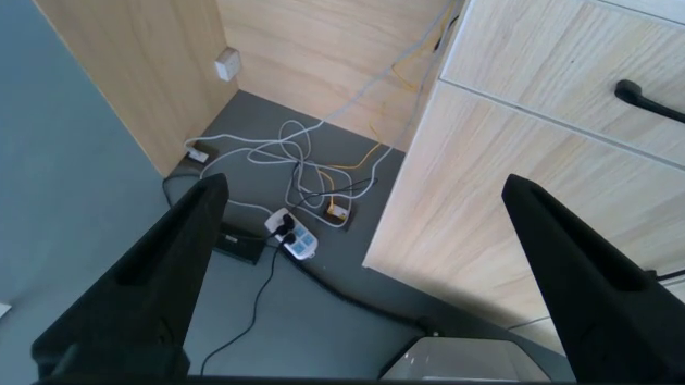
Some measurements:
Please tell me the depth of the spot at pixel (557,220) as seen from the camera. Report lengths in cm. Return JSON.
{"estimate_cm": 10.6}
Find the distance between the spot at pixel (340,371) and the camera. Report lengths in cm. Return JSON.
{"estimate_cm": 86.2}
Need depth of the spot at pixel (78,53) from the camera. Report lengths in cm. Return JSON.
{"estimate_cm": 69.2}
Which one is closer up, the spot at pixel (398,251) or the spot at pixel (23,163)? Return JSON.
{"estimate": "spot at pixel (398,251)"}
